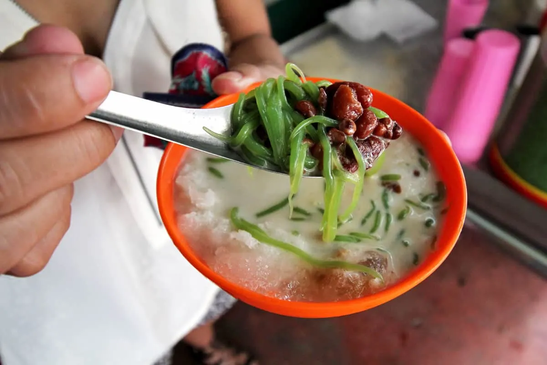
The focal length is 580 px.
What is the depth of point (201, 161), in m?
0.277
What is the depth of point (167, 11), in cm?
32.4
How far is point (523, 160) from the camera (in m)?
0.356
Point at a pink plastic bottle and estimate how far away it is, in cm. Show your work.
Pixel: (482, 93)
Edges: (460, 161), (502, 30)
Apparent size = √((502 - 460)² + (161 - 30)²) = 138 px
True size ≈ 9.0 cm
Distance = focal length · true size / apparent size = 580 · 9.0 / 138 = 37.8 cm
